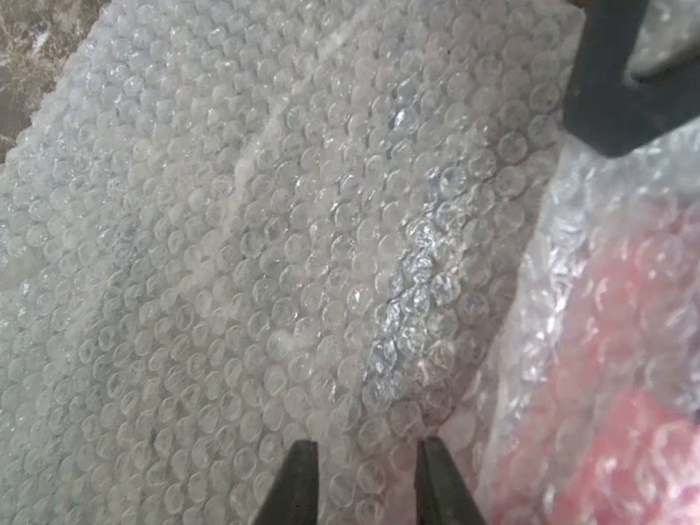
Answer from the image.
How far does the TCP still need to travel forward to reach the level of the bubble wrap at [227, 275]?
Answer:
7.8 cm.
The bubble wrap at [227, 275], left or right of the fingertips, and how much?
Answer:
5.5 cm to the left, roughly.
